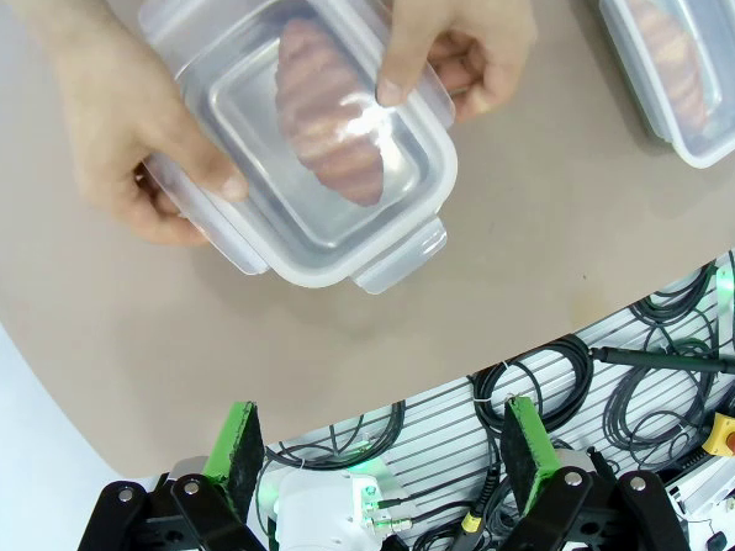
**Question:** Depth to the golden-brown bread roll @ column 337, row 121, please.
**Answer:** ~247 mm

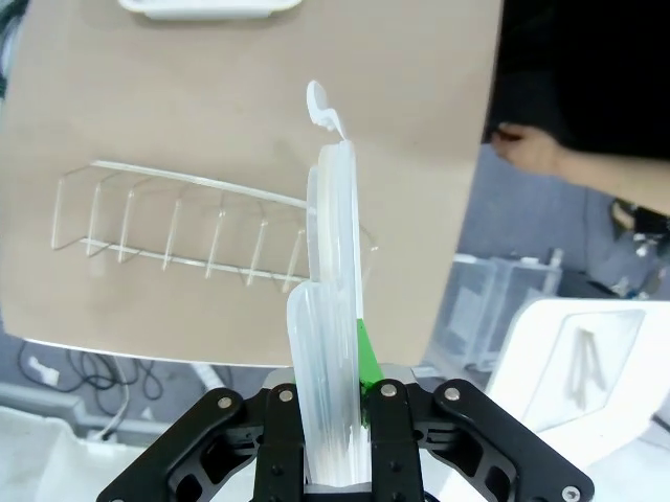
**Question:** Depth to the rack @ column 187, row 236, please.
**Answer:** ~400 mm

